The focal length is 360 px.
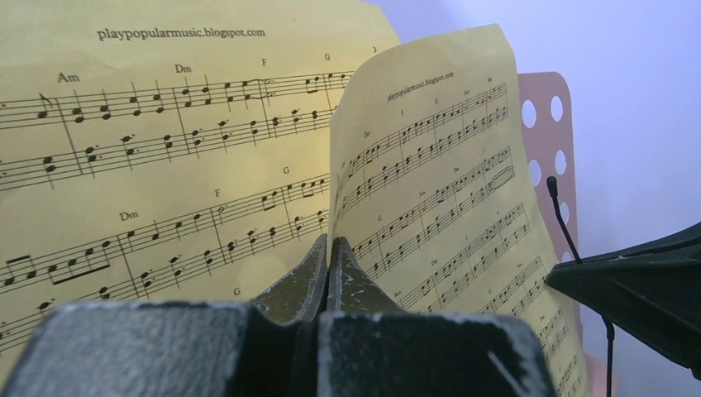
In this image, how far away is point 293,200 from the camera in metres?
0.17

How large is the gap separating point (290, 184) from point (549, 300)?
209mm

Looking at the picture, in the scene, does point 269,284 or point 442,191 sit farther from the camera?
point 442,191

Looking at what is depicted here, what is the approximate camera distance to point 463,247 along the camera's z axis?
0.767 ft

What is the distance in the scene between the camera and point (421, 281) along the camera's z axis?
20.9 centimetres

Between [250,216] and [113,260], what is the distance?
0.05 metres

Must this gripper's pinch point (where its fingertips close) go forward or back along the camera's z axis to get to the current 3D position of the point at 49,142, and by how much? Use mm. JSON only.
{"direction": "back", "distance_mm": 32}

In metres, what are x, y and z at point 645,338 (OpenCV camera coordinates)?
(0.176, 0.082, 0.211)

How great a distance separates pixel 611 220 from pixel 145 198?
582 millimetres

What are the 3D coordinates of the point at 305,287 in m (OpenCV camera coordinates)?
(-0.011, 0.022, 0.089)

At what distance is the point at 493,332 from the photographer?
3.2 centimetres

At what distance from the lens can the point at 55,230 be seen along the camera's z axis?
118 mm

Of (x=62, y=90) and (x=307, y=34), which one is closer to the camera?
(x=62, y=90)

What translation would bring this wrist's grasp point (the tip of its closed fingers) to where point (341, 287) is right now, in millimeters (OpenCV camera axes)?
(4, 4, -60)

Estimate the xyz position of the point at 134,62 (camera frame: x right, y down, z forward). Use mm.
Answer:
(-80, -51, 131)

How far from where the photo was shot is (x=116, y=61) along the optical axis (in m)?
0.13

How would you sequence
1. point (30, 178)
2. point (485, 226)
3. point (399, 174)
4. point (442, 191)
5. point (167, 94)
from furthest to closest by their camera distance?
point (485, 226), point (442, 191), point (399, 174), point (167, 94), point (30, 178)

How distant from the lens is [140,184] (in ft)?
0.43

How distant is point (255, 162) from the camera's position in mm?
157

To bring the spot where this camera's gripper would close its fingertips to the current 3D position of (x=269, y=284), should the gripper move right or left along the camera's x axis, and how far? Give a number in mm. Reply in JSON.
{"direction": "left", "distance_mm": 29}

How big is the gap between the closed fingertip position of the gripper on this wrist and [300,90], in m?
0.07

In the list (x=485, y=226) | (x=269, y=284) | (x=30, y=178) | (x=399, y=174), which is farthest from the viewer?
(x=485, y=226)

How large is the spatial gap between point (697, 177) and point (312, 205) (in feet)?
1.82

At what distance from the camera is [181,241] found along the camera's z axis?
140mm

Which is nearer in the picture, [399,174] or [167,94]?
[167,94]

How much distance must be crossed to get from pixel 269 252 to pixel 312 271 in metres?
0.06
